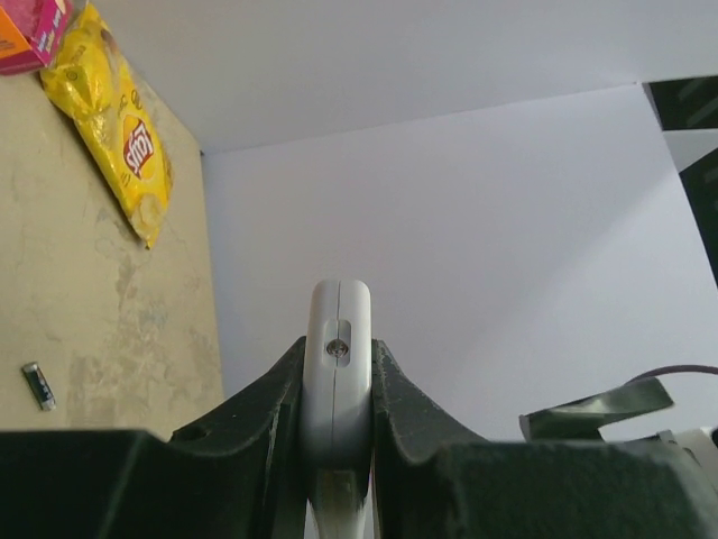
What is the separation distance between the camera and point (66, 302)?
0.40 metres

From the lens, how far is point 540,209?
0.86m

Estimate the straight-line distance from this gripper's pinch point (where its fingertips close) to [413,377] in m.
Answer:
0.68

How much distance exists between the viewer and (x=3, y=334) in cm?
32.8

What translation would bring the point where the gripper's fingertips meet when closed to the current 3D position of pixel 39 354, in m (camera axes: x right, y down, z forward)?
(-0.264, 0.043, 0.212)

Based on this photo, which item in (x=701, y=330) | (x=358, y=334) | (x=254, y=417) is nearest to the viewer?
(x=254, y=417)

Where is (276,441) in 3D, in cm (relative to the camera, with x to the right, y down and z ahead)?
(-1.5, 2.8, 7.3)

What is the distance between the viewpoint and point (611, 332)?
2.646ft

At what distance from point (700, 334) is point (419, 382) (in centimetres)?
53.2

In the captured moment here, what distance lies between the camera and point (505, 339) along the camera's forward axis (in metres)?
0.81

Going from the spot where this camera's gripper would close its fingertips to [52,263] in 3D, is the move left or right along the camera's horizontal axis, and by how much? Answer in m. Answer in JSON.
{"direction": "left", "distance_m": 0.275}

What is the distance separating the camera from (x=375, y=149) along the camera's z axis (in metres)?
0.89

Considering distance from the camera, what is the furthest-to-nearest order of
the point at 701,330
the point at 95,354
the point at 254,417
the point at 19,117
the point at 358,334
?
1. the point at 701,330
2. the point at 95,354
3. the point at 19,117
4. the point at 358,334
5. the point at 254,417

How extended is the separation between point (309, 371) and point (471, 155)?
0.86 metres

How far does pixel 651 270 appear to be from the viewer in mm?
830

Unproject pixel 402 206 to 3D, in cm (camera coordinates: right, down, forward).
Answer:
(7.1, -13.2, 86.7)

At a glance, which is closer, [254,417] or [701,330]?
[254,417]

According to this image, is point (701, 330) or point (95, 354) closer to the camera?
point (95, 354)

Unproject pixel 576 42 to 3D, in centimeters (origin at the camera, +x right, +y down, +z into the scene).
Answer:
(36.0, -39.5, 74.1)

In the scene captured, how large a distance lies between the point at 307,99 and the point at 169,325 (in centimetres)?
44.8

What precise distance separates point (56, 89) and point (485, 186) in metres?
0.70

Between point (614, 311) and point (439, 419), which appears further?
point (614, 311)

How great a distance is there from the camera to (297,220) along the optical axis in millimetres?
865

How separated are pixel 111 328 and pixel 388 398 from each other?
1.530 ft

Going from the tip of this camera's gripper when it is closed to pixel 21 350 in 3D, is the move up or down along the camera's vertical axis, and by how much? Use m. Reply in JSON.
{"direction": "down", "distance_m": 0.037}

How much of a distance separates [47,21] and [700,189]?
273.0cm

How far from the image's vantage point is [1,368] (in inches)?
12.62
